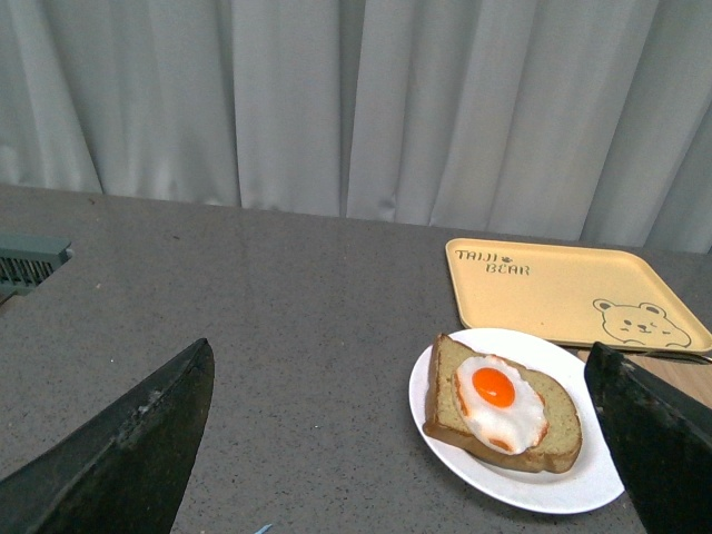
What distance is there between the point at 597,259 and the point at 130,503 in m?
0.765

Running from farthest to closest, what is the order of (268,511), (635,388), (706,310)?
(706,310)
(268,511)
(635,388)

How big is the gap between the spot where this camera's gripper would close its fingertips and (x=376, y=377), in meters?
0.373

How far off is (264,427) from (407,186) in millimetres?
462

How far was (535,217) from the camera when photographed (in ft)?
2.410

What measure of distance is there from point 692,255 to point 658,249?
5.5 cm

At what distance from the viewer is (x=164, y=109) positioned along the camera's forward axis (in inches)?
27.12

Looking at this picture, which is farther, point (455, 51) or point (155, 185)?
point (155, 185)

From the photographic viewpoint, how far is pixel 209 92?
67.6 cm

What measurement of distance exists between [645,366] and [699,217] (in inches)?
15.34

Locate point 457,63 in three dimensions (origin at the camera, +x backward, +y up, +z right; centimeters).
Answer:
(-62.1, 29.4, 14.4)

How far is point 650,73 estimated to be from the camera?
0.618m

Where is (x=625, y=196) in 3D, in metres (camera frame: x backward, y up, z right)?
(-0.708, 0.124, 0.434)

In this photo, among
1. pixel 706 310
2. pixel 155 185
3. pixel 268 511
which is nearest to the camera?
pixel 268 511

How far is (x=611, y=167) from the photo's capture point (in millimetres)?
697

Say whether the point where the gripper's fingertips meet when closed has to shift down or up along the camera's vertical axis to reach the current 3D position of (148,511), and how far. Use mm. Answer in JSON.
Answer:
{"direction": "down", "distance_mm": 22}

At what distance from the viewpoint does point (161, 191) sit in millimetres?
788

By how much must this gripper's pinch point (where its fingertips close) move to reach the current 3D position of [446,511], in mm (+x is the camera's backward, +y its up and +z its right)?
(-249, -170, 62)

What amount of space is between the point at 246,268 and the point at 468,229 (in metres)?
0.376

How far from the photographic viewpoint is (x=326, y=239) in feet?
2.313

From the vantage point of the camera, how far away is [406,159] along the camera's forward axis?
70.3 centimetres

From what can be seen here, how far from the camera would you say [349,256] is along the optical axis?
0.667m

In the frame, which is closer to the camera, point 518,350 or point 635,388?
point 635,388

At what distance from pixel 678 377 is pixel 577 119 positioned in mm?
373

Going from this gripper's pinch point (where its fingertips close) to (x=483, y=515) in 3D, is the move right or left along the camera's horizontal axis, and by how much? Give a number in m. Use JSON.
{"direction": "right", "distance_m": 0.091}

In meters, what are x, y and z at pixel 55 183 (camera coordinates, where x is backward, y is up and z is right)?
(-0.786, 0.162, -0.537)

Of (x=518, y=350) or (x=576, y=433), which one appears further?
(x=518, y=350)
